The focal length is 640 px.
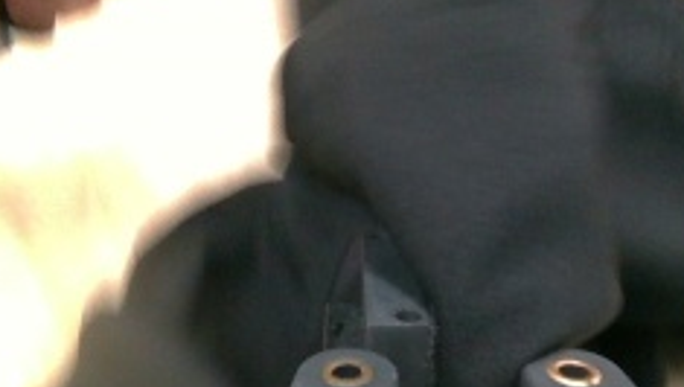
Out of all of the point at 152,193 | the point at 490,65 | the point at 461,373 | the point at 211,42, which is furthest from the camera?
the point at 211,42

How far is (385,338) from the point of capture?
0.085 meters

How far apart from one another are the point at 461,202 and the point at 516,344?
2.6 cm

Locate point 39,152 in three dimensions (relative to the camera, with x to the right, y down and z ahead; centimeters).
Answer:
(-17.8, -2.4, 38.2)

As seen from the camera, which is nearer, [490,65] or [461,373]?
[461,373]

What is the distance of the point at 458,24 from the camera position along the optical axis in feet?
0.430

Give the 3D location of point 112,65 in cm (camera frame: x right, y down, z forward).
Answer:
(-15.8, -8.8, 45.0)

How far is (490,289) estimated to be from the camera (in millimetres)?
91

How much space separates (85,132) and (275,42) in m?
0.136

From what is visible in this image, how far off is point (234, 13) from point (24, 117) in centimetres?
16.4

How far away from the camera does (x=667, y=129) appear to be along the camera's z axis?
0.610 feet

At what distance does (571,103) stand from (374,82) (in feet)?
0.135

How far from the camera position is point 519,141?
0.109 meters

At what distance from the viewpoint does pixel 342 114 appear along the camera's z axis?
14.1 cm

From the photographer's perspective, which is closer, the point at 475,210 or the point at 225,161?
the point at 475,210

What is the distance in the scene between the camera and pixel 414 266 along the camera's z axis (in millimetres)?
99

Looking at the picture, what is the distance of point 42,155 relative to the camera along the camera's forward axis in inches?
14.97

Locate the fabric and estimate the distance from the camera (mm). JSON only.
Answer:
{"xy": [478, 176], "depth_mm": 105}
